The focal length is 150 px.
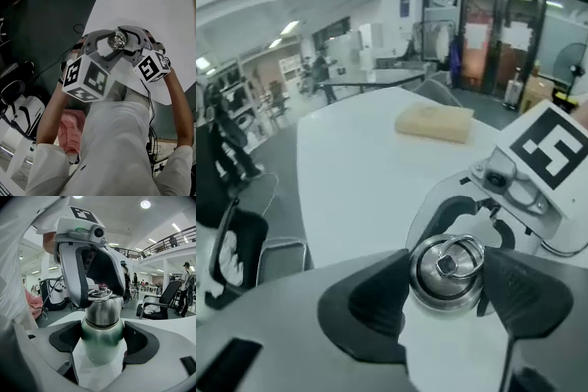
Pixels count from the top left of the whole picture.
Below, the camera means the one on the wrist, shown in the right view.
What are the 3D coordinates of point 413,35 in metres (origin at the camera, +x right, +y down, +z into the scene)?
(0.211, -4.154, 2.792)

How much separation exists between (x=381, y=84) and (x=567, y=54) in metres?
3.293

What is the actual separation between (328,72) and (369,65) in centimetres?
116.3

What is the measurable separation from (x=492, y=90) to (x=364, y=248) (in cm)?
431.5

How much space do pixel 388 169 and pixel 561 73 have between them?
365.6 cm

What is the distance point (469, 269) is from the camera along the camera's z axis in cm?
8.4

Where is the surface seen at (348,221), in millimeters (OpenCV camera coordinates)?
(-95, 54, 348)

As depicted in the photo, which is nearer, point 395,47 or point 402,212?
point 402,212

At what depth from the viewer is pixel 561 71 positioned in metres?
1.074

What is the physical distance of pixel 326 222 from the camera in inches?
14.11

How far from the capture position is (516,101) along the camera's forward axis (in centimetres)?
196.1

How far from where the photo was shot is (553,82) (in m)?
1.312

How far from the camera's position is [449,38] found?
2342 millimetres

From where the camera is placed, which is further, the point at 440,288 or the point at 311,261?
the point at 311,261

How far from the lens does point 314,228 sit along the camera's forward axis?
35.3 cm

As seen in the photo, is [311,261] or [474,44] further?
[474,44]

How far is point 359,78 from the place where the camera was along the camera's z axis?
1.551 m
